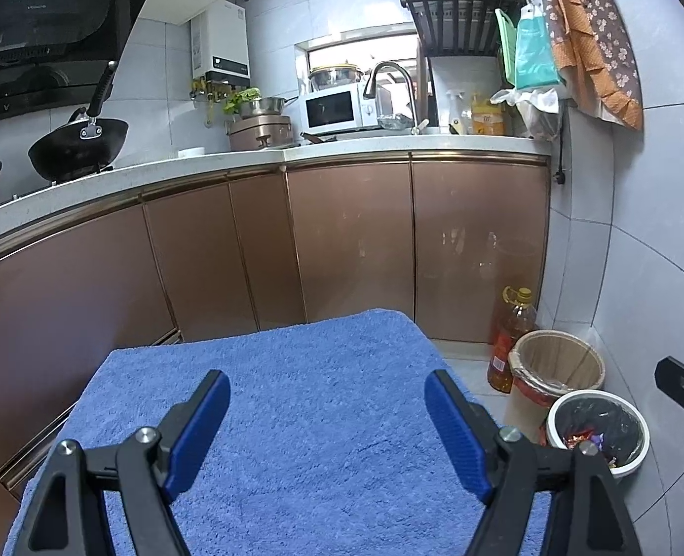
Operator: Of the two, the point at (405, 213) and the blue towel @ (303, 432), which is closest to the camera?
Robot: The blue towel @ (303, 432).
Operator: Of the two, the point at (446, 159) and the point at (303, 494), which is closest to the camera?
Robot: The point at (303, 494).
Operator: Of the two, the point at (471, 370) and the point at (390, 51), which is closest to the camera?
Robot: The point at (471, 370).
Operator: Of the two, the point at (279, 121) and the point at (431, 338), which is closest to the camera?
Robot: The point at (431, 338).
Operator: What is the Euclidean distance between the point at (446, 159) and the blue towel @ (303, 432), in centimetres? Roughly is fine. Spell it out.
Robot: Eighty-four centimetres.
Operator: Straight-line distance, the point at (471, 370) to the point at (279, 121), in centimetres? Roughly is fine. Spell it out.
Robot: One hundred thirty-six centimetres.
